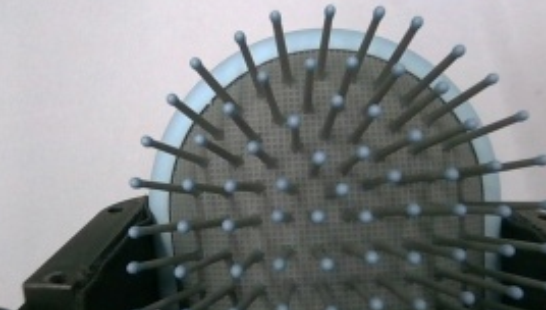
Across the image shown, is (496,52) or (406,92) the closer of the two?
(406,92)

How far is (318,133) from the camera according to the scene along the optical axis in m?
0.08

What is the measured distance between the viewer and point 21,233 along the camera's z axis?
161 mm

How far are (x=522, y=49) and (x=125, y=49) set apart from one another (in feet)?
0.53

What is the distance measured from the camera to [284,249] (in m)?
0.07

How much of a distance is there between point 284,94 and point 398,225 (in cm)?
3.0

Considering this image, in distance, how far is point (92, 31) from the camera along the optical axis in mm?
184

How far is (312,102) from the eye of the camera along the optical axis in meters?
0.08

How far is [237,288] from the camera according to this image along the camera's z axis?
0.242 ft

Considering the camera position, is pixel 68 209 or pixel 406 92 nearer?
pixel 406 92

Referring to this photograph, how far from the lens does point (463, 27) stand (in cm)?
18.5

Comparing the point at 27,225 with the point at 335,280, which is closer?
the point at 335,280

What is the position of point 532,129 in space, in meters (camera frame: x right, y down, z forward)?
(0.101, -0.010, 0.172)

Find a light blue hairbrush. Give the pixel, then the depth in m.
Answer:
(326, 198), 0.076 m

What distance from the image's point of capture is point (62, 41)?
18.3 centimetres

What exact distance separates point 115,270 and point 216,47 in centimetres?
13.2

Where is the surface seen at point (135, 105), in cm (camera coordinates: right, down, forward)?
(-5.3, -1.9, 17.5)
